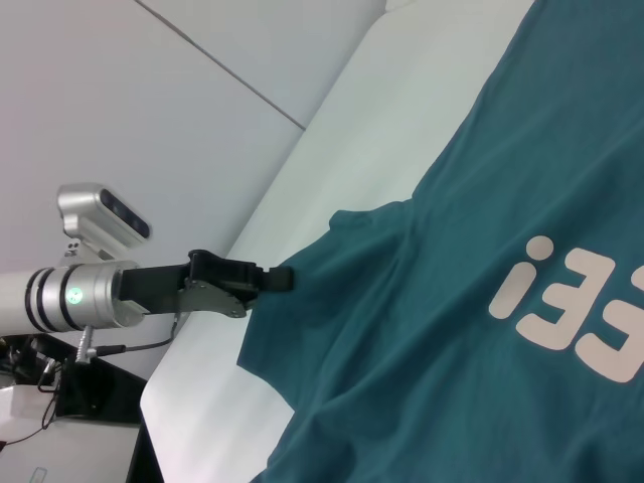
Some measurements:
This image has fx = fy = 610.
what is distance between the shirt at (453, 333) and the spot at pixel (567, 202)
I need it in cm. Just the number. 9.5
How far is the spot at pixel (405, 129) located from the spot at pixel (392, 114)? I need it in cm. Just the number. 4.7
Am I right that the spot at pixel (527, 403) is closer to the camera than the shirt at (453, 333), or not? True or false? true
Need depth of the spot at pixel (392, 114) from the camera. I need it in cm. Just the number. 61.7
